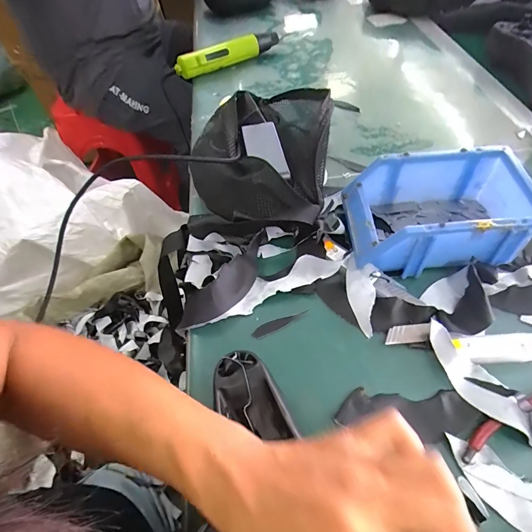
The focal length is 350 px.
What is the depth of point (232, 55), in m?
0.692
